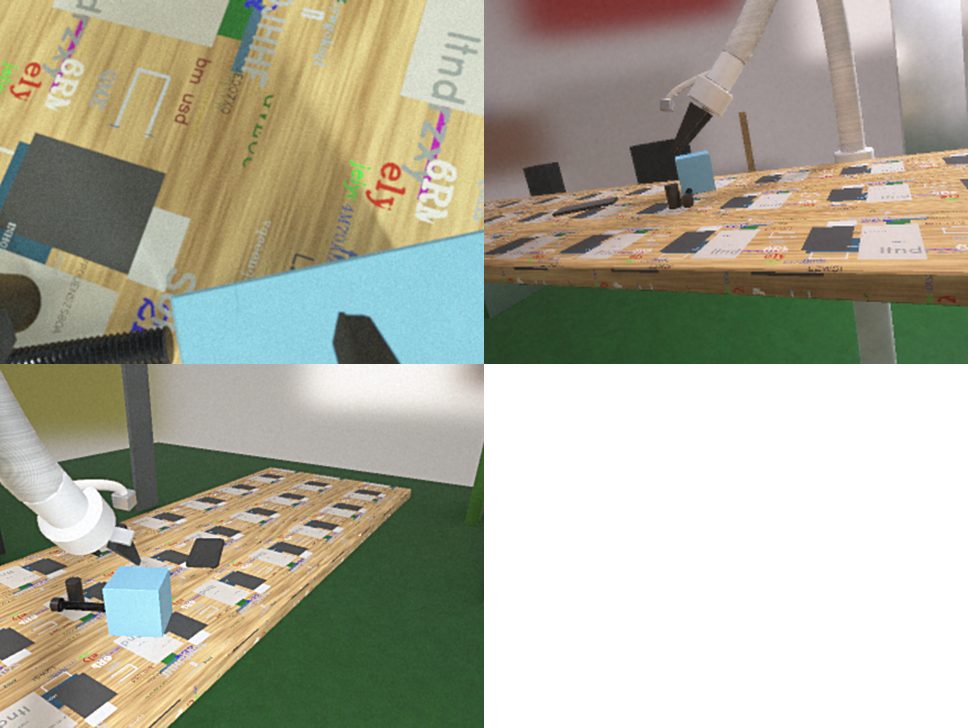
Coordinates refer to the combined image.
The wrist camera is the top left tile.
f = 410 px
> hmm, the bolt... left of my hand or right?
(A) left
(B) right
A
> My hand camera: how far up or down to the bolt from my aim?
(A) down by 7 cm
(B) up by 7 cm
A
